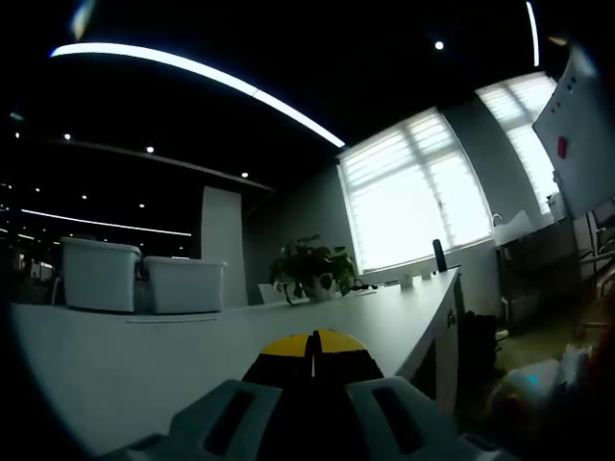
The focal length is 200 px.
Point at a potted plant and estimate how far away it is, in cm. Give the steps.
Position in the image: (317, 268)
Opposite edges: (270, 279), (351, 260)
Span in pixels = sqrt((351 - 270)^2 + (279 - 260)^2) = 83 px
True span ≈ 38.5 cm
Distance = focal length * true span / span in pixels = 200 * 38.5 / 83 = 92.8 cm
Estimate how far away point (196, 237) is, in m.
2.633
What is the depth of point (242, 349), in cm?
22.9
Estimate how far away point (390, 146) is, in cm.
232.1
